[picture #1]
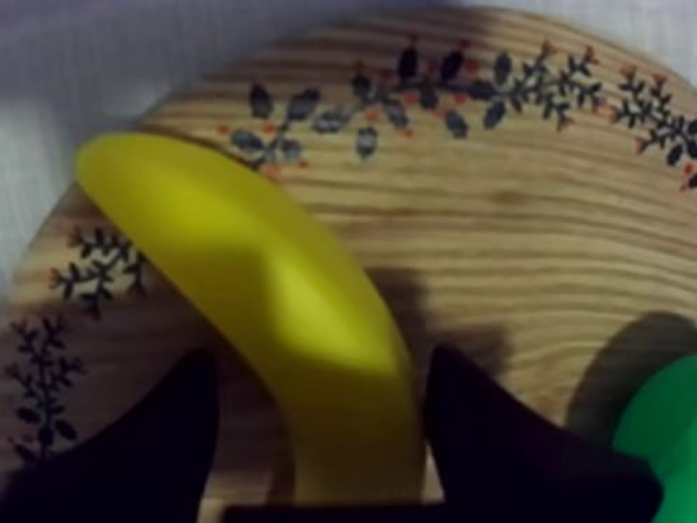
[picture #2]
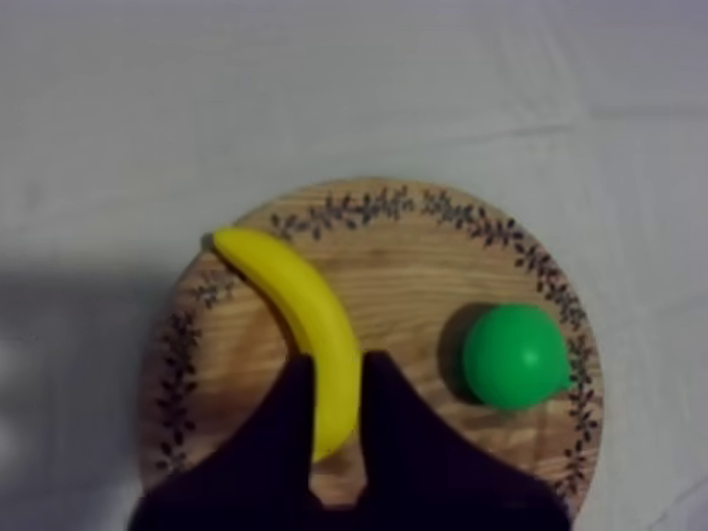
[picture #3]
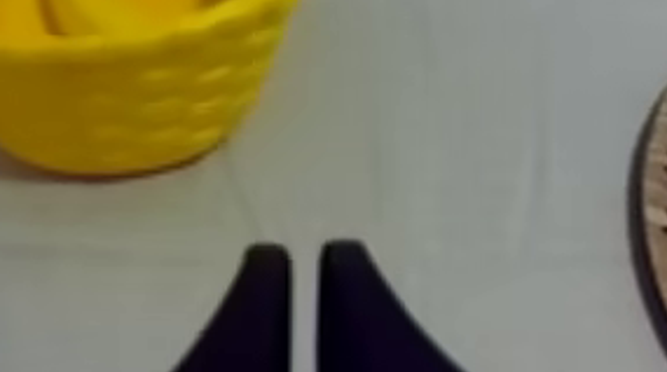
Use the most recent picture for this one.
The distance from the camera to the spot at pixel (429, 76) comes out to 0.510 meters.
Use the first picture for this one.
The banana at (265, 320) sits 0.101 meters from the camera.
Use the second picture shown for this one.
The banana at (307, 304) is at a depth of 0.305 meters.
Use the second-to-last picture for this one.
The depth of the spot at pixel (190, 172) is 0.349 meters.
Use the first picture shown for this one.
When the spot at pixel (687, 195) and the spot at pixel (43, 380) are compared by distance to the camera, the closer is the spot at pixel (43, 380).
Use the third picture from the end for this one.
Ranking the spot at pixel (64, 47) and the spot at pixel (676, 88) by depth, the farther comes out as the spot at pixel (676, 88).
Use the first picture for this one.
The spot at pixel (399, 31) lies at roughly 0.124 meters from the camera.
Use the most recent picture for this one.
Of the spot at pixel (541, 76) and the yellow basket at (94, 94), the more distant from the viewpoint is the spot at pixel (541, 76).
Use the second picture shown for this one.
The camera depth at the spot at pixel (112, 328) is 0.315 meters.
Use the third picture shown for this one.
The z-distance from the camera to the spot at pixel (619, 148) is 0.486 meters.
